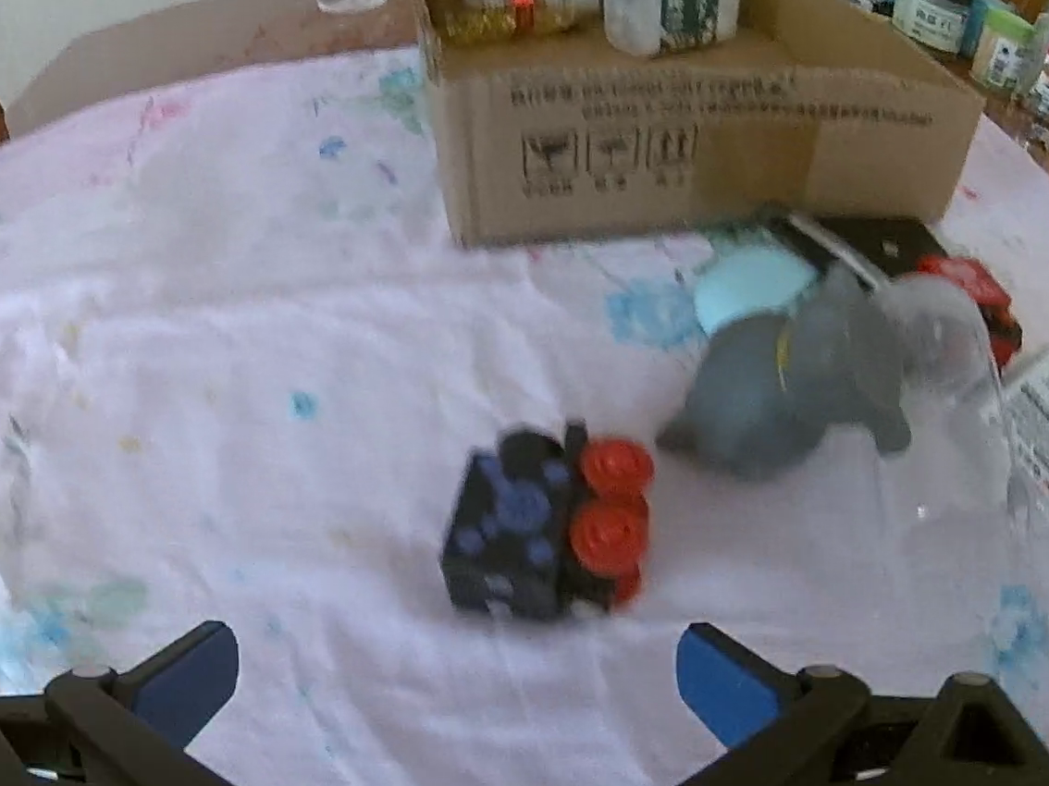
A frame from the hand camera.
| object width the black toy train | 1.9 inches |
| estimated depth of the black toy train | 6.5 inches |
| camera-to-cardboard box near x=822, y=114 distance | 8.7 inches |
